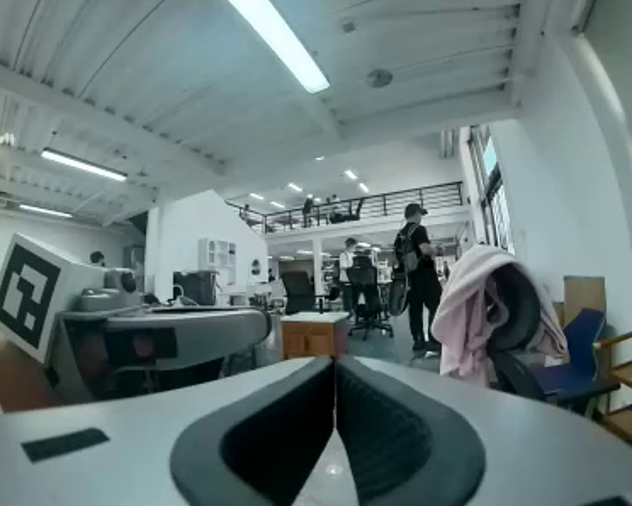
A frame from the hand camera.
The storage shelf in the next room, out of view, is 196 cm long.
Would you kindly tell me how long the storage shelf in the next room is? 196 cm
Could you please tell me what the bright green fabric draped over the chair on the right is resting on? The fabric is pale pink, on a chair.
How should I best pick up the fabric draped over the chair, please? Pinch a loose fold and lift gently.
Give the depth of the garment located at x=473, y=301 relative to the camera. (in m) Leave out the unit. 0.47
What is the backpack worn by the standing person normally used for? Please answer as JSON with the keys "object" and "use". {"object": "backpack", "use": "carrying belongings on the back"}
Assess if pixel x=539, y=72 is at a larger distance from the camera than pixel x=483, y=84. nope
